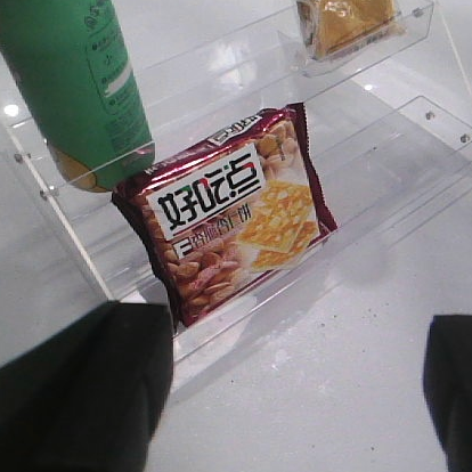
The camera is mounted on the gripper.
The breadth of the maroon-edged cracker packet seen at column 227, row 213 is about 0.13 m.
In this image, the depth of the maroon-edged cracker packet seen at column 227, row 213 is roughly 0.38 m.
